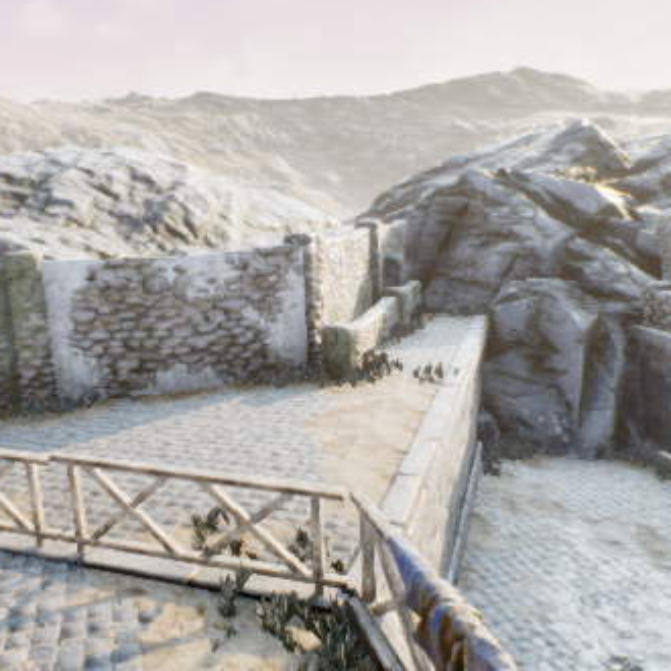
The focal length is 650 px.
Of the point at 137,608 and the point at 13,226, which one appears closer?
the point at 137,608

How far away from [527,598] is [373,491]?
16.4 feet

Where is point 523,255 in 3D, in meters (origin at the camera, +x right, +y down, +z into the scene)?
(5.71, -2.46, 20.79)

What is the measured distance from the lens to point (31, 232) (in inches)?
627

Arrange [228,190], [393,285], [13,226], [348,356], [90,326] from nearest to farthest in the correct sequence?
[90,326], [348,356], [13,226], [393,285], [228,190]

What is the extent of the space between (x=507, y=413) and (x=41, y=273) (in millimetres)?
13241

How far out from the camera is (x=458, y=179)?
24.0m

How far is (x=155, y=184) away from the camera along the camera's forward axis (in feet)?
74.4

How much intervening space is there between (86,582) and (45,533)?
969mm

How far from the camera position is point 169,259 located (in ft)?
44.3

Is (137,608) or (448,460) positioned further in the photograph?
(448,460)

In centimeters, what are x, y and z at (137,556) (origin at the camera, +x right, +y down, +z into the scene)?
(-228, 253, 723)

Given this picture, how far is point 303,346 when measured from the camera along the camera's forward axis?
14785 millimetres

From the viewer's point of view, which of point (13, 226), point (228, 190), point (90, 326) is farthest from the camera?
point (228, 190)

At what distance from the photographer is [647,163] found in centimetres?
3003

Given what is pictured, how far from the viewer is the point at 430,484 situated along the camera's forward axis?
9.28 metres

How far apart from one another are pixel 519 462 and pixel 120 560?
13.2 m

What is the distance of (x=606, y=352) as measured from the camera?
62.6 feet

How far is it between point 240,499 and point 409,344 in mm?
9843

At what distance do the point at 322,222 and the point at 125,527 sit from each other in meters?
21.5

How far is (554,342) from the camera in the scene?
19333 mm

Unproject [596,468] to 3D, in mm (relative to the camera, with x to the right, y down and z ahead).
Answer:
(6725, 3483, 17656)
